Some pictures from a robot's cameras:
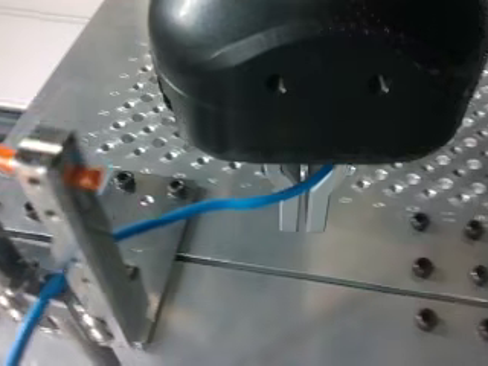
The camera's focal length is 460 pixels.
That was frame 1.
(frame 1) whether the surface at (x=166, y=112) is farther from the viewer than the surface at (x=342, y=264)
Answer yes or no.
Yes

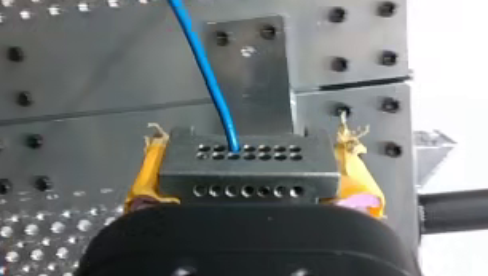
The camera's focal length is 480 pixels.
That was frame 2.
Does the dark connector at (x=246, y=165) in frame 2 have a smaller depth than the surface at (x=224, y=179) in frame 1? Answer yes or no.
Yes

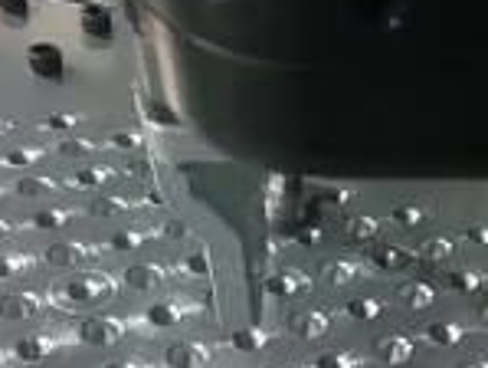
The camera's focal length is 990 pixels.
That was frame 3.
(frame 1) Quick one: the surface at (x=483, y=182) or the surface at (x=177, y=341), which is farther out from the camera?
The surface at (x=483, y=182)

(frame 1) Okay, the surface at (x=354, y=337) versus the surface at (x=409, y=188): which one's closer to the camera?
The surface at (x=354, y=337)

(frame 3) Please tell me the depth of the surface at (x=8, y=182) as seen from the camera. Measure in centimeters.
About 26.9cm

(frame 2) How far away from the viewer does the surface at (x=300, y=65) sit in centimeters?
About 31.1cm

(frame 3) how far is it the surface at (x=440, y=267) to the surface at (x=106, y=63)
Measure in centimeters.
About 13.3cm

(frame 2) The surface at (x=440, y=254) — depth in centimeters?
About 37.9cm

